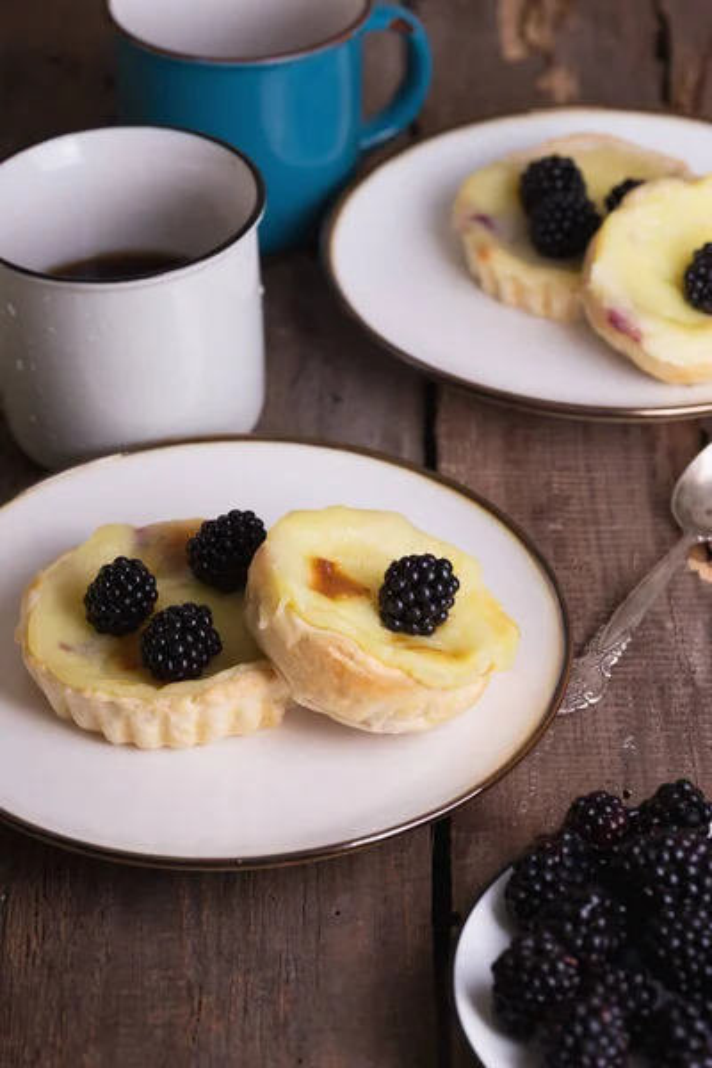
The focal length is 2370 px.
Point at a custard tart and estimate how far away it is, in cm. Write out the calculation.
Location: (120, 666)
Edge pixels: (31, 584), (276, 723)
Span in the image = √((276 − 31)² + (723 − 584)²) = 282 px
Physical span ≈ 8.1 cm
Distance = focal length × physical span ÷ span in the image = 2370 × 8.1 ÷ 282 = 68.1 cm
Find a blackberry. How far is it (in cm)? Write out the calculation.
Location: (531, 981)
Edge pixels: (506, 1029), (554, 938)
Span in the image = √((554 − 506)² + (1029 − 938)²) = 103 px
Physical span ≈ 2.6 cm
Distance = focal length × physical span ÷ span in the image = 2370 × 2.6 ÷ 103 = 59.8 cm
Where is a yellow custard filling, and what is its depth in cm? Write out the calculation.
Location: (353, 582)
Edge pixels: (269, 533), (511, 661)
Span in the image = √((511 − 269)² + (661 − 533)²) = 274 px
Physical span ≈ 7.9 cm
Distance = focal length × physical span ÷ span in the image = 2370 × 7.9 ÷ 274 = 68.3 cm
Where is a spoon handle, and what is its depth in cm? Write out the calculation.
Location: (618, 634)
Edge pixels: (563, 714), (687, 534)
Span in the image = √((687 − 563)² + (714 − 534)²) = 219 px
Physical span ≈ 6.8 cm
Distance = focal length × physical span ÷ span in the image = 2370 × 6.8 ÷ 219 = 73.6 cm
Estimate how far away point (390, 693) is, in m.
0.658
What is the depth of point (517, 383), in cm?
81.3
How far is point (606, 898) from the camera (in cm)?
62.2
